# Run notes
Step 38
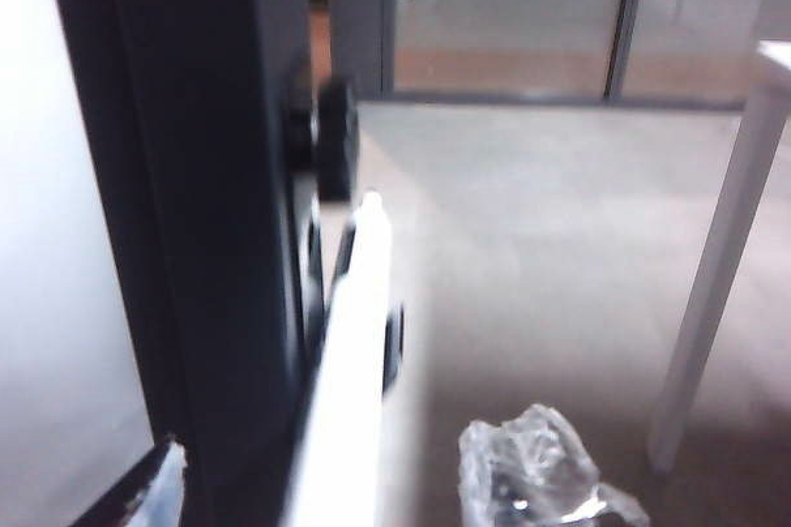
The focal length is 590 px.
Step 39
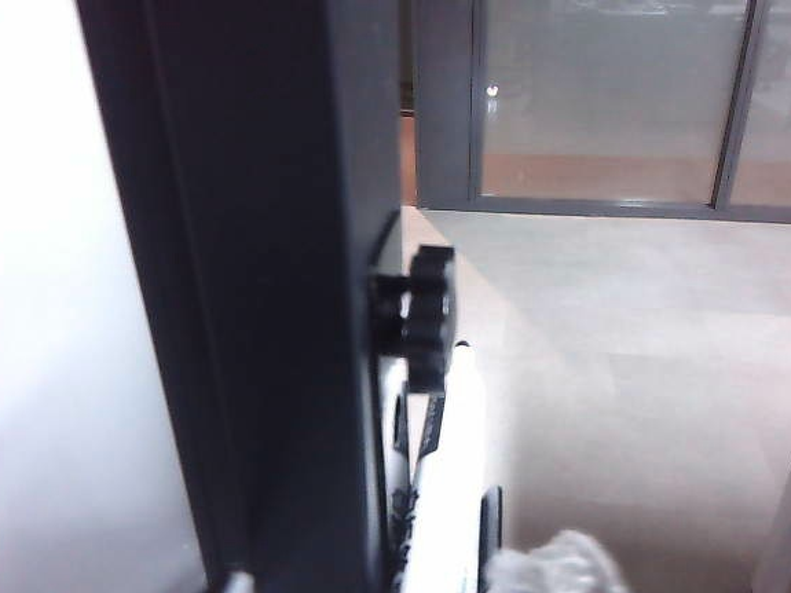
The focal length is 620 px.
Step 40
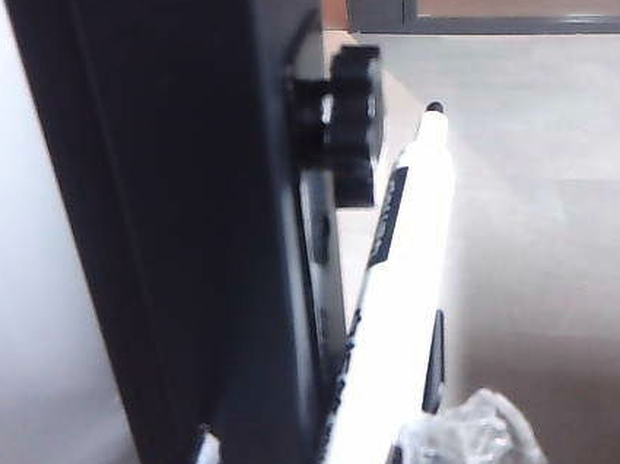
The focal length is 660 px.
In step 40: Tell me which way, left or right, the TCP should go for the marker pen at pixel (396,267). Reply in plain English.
I'm going with right.
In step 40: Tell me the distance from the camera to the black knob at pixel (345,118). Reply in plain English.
I'd estimate 8.6 centimeters.
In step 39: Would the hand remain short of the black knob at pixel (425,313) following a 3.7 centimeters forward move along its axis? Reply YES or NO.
NO
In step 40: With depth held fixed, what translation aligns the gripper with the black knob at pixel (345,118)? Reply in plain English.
0.5 centimeters right and 4.3 centimeters up should do it.
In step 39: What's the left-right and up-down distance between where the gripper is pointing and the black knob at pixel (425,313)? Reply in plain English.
Jog 0.8 centimeters right and 3.7 centimeters up.
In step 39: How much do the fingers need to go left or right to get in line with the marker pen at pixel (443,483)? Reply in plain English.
My estimate is 1.1 centimeters right.
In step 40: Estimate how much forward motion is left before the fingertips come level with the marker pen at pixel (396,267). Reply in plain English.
Approx. 4.3 centimeters.
